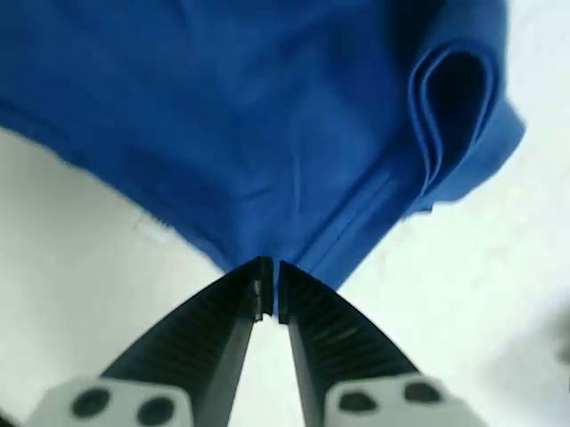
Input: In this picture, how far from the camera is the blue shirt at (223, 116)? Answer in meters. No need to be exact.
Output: 0.16 meters
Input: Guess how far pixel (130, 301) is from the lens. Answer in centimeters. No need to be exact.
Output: 20 centimeters
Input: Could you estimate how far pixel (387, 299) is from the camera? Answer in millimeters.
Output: 197 millimeters
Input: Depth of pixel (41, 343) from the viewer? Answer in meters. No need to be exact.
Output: 0.21 meters
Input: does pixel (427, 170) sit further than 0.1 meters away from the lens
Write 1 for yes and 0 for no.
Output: 1
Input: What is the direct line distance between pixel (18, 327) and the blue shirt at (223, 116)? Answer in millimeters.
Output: 158 millimeters
